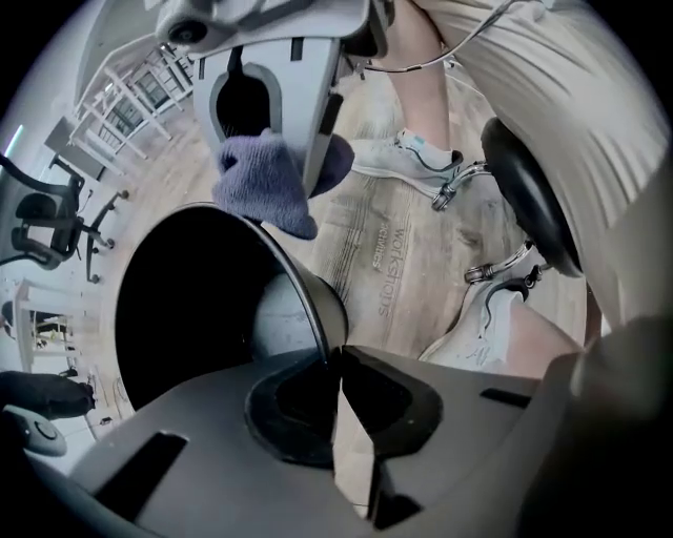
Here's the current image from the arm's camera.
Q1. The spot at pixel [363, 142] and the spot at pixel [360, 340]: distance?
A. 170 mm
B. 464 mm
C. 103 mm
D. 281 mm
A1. B

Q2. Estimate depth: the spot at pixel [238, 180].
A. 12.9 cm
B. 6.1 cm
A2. B

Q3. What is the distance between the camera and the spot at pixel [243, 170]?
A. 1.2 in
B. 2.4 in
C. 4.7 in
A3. B

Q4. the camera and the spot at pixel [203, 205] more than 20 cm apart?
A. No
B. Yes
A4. A

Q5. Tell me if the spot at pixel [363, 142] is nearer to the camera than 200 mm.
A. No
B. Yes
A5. A

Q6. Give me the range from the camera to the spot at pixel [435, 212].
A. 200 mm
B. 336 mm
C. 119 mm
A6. B

